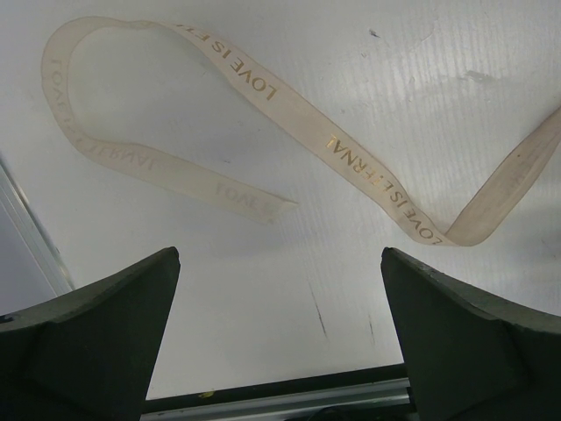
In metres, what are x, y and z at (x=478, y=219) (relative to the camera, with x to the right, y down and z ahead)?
(0.145, 0.003, 0.253)

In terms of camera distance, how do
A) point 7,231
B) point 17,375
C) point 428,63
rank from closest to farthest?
point 17,375 < point 428,63 < point 7,231

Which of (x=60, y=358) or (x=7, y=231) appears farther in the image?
(x=7, y=231)

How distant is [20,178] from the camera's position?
27.5cm

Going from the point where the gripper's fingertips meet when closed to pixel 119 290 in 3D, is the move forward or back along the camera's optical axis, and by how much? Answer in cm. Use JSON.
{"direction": "back", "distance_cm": 5.3}

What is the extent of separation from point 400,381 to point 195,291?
210mm

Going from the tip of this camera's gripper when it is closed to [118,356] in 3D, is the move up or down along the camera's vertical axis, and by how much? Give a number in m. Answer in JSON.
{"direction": "down", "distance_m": 0.022}

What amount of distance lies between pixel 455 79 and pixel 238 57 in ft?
0.466

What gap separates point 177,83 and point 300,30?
3.55 inches

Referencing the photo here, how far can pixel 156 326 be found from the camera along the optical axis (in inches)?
4.89

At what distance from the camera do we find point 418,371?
0.109 m

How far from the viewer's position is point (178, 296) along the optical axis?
304 millimetres

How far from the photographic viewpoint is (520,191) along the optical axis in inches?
9.56

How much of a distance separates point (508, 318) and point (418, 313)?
0.037 m

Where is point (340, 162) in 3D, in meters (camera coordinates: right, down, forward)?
(0.041, -0.038, 0.247)

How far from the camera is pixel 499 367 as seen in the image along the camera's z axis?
0.068 metres

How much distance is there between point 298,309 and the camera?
0.298 meters

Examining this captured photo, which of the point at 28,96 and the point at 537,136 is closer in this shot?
the point at 537,136

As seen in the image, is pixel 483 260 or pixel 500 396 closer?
pixel 500 396

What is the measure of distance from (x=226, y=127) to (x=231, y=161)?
2.5 centimetres

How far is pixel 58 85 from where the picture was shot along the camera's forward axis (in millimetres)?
244

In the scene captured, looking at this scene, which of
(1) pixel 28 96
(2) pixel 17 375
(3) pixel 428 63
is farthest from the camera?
(1) pixel 28 96

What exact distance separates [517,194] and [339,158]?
0.130 m

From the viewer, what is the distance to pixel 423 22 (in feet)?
0.691

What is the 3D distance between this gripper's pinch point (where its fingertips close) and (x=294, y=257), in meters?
0.131

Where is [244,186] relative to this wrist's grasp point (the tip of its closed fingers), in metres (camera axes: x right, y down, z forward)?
(-0.028, -0.039, 0.110)

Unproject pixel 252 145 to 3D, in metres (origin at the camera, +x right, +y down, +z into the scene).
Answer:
(-0.022, -0.051, 0.248)
